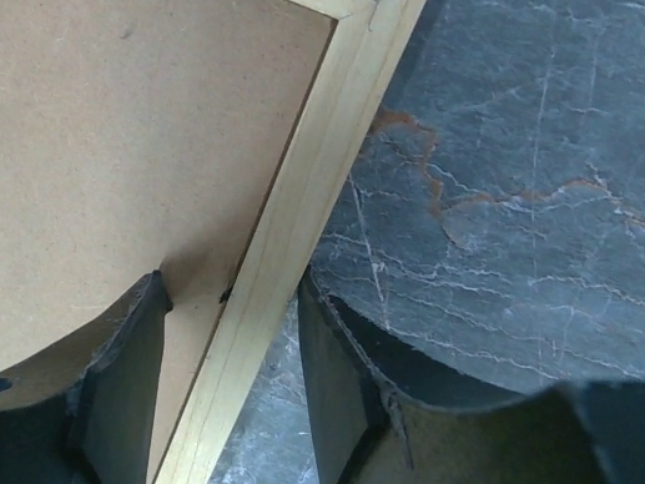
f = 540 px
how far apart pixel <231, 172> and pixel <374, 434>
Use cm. Around 8.7 cm.
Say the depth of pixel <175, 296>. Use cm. Around 15.1 cm.
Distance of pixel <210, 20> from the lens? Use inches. Around 4.9 in.
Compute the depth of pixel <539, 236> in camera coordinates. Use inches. Around 5.7 in.
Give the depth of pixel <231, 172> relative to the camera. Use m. Around 0.137 m.
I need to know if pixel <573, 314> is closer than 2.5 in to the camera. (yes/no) No.
